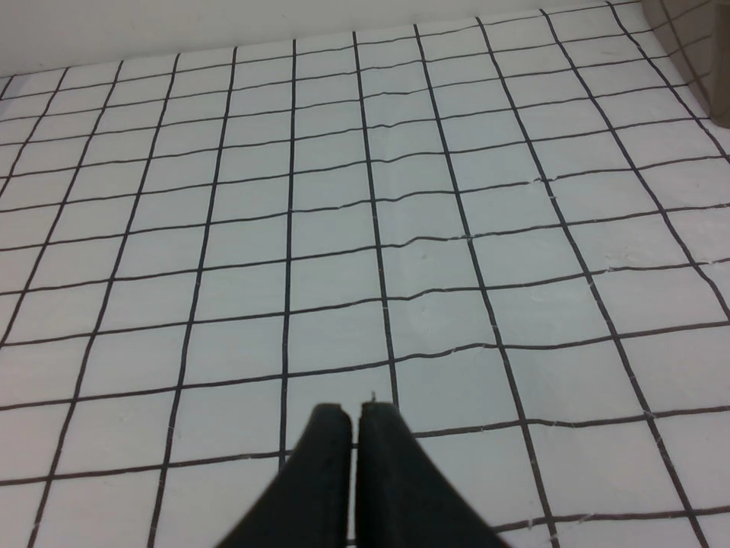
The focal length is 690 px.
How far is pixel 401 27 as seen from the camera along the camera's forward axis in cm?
54.8

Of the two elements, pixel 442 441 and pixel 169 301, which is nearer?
pixel 442 441

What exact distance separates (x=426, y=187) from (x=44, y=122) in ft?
0.982

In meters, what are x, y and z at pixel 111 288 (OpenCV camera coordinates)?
(-0.134, 0.008, 0.359)

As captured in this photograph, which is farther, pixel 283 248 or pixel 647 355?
pixel 283 248

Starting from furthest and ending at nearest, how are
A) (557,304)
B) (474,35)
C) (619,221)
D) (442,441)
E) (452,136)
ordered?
1. (474,35)
2. (452,136)
3. (619,221)
4. (557,304)
5. (442,441)

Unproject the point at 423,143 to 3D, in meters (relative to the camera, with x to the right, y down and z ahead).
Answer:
(0.036, -0.081, 0.428)

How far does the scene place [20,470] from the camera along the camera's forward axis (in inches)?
11.03

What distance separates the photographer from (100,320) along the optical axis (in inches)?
13.45

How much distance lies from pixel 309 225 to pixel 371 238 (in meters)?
0.038

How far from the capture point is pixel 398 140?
1.423 ft

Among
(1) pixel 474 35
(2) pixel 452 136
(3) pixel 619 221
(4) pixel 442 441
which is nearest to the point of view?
(4) pixel 442 441

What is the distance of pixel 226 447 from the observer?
0.279 metres

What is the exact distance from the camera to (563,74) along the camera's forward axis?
0.469 meters

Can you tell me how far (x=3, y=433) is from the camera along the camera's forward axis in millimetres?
295

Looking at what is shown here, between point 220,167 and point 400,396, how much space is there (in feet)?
0.706

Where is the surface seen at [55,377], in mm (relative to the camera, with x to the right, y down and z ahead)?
(-144, 49, 317)

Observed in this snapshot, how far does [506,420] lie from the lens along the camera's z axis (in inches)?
10.83

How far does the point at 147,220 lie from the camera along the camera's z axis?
1.313 ft

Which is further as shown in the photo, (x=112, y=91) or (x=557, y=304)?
(x=112, y=91)

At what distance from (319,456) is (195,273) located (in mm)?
281

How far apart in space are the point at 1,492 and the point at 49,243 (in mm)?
164

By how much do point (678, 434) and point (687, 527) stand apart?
0.122 ft
